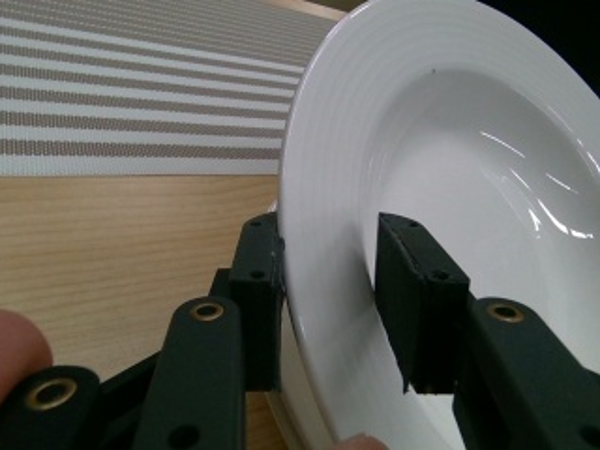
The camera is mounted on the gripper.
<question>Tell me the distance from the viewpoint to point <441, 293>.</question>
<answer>7.3 cm</answer>
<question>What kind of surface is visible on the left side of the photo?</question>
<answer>It is a light wood-look surface, partly covered by something striped.</answer>
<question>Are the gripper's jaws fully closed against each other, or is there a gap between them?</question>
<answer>There is a gap between the jaws, with the rim of a dish in it.</answer>
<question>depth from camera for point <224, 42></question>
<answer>35.8 cm</answer>
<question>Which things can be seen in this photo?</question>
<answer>White dishes, a striped mat, a wood-look surface, black gripper jaws and fingertips.</answer>
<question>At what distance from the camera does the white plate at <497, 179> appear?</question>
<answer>18.9 cm</answer>
